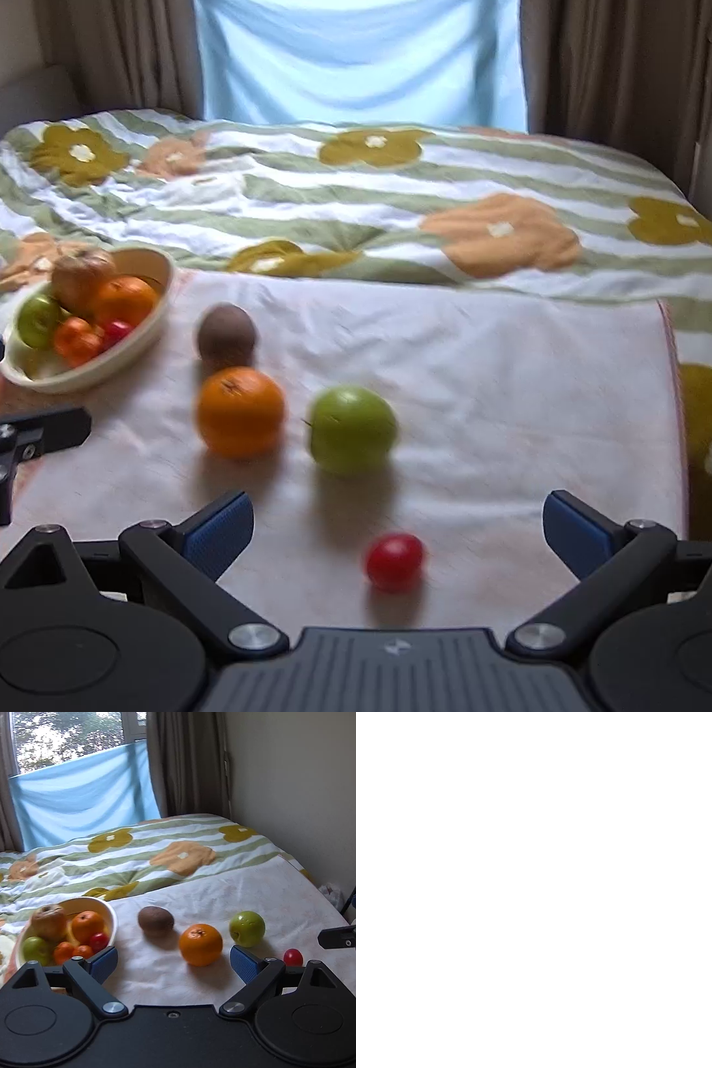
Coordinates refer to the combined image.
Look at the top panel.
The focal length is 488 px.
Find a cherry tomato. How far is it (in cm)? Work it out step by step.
Location: (394, 560)
Opposite edges: (365, 558), (424, 567)
Size in pixels = sqrt((424 - 365)^2 + (567 - 558)^2) = 60 px
True size: about 3.1 cm
Depth = focal length * true size / size in pixels = 488 * 3.1 / 60 = 25.2 cm
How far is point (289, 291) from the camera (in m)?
0.429
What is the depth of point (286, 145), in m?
1.109
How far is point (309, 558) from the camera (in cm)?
26.1
